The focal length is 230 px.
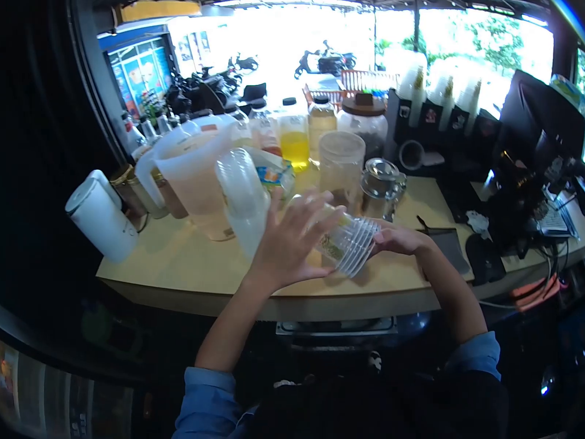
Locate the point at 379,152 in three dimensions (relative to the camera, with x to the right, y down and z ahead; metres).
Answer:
(0.255, -0.198, 0.608)

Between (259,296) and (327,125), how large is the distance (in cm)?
46.9

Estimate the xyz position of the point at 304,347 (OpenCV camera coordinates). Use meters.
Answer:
(0.070, 0.734, 1.142)

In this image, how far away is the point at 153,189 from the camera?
413 millimetres

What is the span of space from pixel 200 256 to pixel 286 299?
0.222 meters

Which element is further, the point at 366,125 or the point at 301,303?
the point at 366,125

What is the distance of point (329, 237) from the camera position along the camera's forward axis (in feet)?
1.002

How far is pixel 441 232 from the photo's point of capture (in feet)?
1.567

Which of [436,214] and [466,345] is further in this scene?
[436,214]

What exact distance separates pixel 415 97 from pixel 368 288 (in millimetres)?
517

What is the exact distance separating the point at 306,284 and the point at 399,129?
0.495 metres

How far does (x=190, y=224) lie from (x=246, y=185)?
310 millimetres

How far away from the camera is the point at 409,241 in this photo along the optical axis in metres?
0.298

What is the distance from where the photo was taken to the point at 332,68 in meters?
5.549

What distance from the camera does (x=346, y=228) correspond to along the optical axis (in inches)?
11.87

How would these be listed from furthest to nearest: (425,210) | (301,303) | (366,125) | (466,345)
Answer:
(366,125) → (425,210) → (301,303) → (466,345)

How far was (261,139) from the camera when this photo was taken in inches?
26.51

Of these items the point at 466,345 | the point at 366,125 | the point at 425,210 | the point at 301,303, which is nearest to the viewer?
the point at 466,345

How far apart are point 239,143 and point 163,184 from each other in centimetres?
26.0

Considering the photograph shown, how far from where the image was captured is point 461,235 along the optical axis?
47.0 centimetres

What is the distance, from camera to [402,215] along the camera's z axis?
55.0 centimetres

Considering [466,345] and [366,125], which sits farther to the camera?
[366,125]

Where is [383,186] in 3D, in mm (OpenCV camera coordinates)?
(207, -77, 477)
